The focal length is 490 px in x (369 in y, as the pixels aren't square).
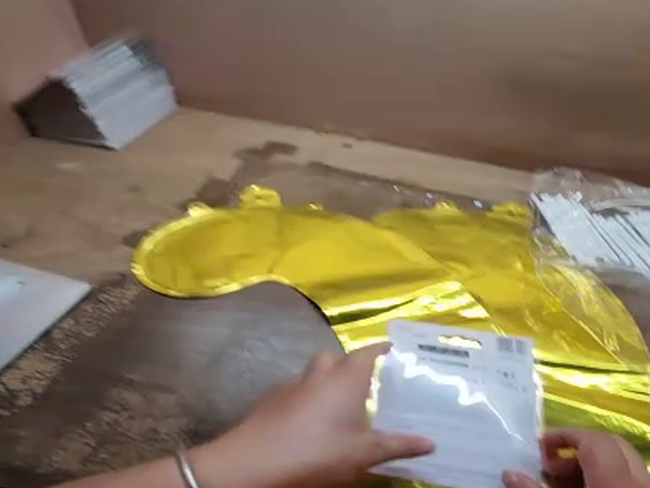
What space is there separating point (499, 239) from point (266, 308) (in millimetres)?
252

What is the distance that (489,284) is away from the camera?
1.470 ft

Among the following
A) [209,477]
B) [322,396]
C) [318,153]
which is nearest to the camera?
[209,477]

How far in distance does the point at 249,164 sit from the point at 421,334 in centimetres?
34.5

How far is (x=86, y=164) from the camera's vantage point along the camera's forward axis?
58.4cm

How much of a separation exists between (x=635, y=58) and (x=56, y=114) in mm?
631

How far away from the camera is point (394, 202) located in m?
0.546

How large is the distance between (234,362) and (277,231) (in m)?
0.192

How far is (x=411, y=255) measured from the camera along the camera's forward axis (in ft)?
1.549

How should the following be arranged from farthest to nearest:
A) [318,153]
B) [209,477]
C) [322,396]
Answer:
[318,153] → [322,396] → [209,477]

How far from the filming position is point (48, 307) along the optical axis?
402 millimetres

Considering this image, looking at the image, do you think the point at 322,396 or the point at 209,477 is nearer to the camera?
the point at 209,477

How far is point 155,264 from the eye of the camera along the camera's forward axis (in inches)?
17.90

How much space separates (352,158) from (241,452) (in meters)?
0.469

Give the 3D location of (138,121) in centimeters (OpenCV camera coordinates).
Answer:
(-23.4, -20.2, 62.6)

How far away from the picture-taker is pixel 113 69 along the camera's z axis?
1.899 ft

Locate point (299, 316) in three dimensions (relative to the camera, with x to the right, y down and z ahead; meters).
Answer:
(-0.022, 0.082, 0.411)

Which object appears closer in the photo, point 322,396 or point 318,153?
point 322,396

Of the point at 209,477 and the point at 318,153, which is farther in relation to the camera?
the point at 318,153

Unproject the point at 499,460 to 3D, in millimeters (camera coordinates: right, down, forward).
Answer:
(117, 192, 315)

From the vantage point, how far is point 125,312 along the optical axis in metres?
0.413

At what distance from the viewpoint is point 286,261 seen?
465 millimetres

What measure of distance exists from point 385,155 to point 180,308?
353 millimetres
